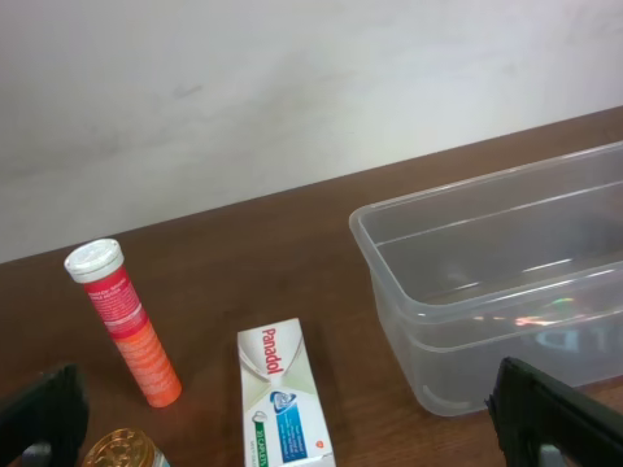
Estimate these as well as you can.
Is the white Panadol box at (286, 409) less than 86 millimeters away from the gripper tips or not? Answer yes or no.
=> No
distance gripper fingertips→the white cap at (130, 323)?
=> The fingertips are 21.4 centimeters from the white cap at (130, 323).
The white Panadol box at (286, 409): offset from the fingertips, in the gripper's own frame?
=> In the end effector's frame, the offset from the fingertips to the white Panadol box at (286, 409) is 0.4 centimeters to the left, 14.4 centimeters down and 11.9 centimeters forward.
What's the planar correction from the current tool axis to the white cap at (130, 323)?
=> The alignment correction needed for the white cap at (130, 323) in the tool frame is 10.7 centimeters to the left and 10.4 centimeters down.
